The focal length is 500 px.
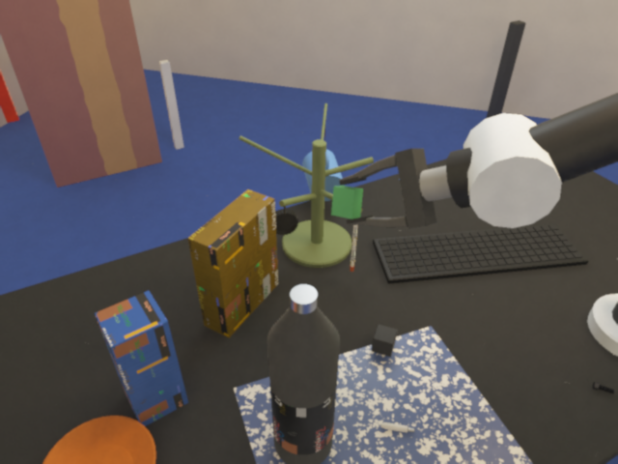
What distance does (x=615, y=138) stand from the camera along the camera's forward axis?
1.995 ft

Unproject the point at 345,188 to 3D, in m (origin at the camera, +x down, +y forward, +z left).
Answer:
(-0.071, 0.816, -0.060)

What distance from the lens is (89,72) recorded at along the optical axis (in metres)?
2.243

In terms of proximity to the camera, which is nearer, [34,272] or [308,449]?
[308,449]

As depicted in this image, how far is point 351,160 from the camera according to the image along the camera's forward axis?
2697 millimetres

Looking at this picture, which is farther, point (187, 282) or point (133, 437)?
point (187, 282)

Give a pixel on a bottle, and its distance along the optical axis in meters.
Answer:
(303, 379), 0.576 meters

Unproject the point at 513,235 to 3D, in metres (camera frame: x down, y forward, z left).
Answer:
(0.008, 1.108, -0.456)

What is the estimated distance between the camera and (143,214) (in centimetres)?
230.7

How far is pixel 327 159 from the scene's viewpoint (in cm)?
111.0

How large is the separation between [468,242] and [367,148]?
1792 mm

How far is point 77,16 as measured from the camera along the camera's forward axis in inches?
82.64

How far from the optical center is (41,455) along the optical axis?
723 mm

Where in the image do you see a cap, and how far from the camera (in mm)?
(286, 221), 982 mm

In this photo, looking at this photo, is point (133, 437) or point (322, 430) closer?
point (322, 430)

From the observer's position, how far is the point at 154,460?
0.695 metres

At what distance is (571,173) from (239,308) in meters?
0.568

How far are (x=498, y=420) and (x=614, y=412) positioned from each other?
189 millimetres

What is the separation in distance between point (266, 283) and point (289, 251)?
5.01 inches

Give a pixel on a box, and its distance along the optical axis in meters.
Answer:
(236, 261), 0.825 meters

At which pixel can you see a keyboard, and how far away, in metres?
(476, 252), 1.057 metres
